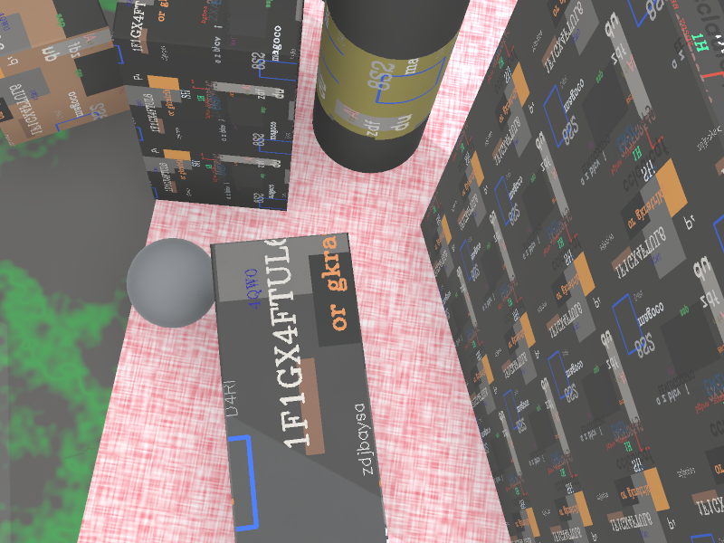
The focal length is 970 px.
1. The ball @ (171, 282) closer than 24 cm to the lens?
No.
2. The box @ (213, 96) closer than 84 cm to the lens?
Yes.
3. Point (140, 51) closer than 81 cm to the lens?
Yes.
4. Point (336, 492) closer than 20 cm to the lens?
No.
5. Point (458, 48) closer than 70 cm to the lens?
Yes.
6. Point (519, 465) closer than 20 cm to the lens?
No.
